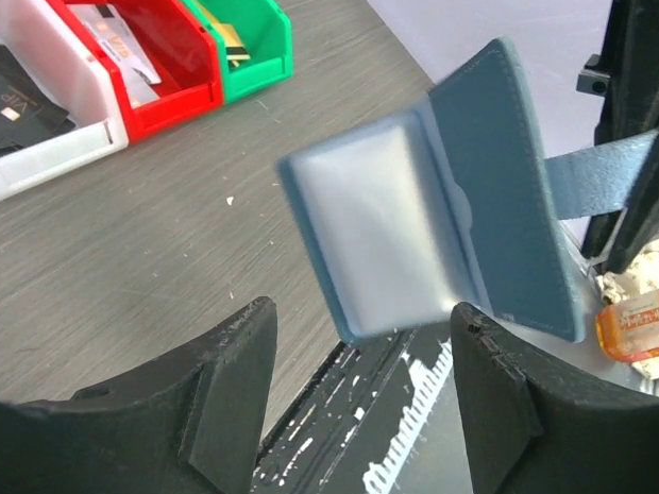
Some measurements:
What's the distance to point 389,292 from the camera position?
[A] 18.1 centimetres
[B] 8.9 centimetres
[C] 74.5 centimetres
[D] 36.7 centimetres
A
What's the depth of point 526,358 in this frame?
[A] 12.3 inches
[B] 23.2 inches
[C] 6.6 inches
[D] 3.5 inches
D
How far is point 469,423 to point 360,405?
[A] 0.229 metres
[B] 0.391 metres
B
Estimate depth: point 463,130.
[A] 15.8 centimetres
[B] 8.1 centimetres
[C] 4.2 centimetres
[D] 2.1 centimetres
A
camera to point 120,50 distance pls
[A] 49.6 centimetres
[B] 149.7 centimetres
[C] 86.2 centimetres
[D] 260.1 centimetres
A
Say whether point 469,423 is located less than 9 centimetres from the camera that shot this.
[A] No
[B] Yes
A
